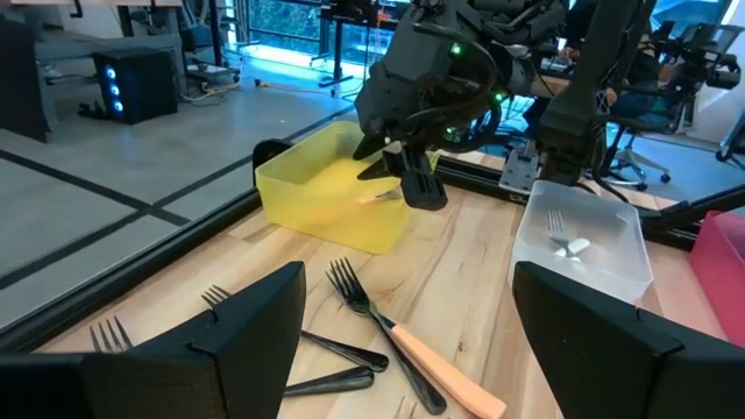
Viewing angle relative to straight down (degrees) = 59
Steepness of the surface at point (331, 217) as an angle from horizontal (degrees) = 89
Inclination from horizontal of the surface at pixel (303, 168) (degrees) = 80
